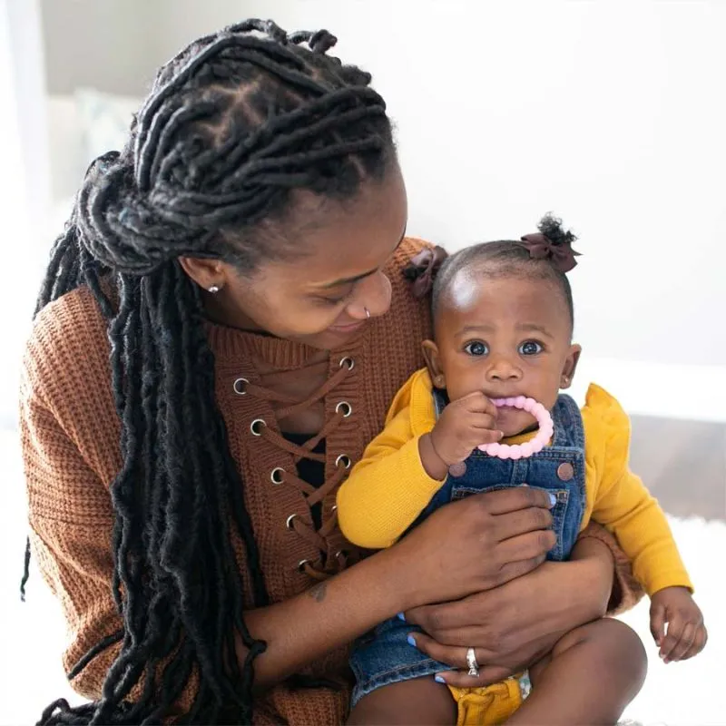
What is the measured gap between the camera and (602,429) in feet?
3.85

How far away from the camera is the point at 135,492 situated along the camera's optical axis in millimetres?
1047

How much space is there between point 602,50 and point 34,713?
1693 mm

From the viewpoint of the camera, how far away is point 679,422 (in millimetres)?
2057

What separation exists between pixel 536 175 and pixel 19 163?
116 centimetres

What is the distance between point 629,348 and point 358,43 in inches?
38.5

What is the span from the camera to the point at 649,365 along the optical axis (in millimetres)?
2145

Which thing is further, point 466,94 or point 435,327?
point 466,94

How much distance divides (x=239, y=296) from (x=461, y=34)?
1340mm

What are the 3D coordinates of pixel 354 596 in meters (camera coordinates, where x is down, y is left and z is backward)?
(0.27, 0.01, -1.06)

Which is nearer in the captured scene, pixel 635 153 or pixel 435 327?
pixel 435 327

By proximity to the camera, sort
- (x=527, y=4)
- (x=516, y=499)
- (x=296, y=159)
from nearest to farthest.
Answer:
1. (x=296, y=159)
2. (x=516, y=499)
3. (x=527, y=4)

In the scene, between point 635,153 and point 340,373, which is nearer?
point 340,373

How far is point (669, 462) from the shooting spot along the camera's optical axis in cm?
209

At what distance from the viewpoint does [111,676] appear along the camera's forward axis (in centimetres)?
103

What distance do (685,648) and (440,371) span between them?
0.45m

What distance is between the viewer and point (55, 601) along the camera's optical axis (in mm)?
1537

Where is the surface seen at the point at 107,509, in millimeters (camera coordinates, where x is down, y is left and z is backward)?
(172, 300, -1065)

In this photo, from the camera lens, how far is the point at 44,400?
41.3 inches

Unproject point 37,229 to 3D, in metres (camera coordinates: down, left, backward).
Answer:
(-0.30, 0.73, -2.03)

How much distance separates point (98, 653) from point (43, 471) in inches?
8.8

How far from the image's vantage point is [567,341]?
1.14 m

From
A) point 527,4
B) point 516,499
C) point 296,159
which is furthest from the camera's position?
point 527,4
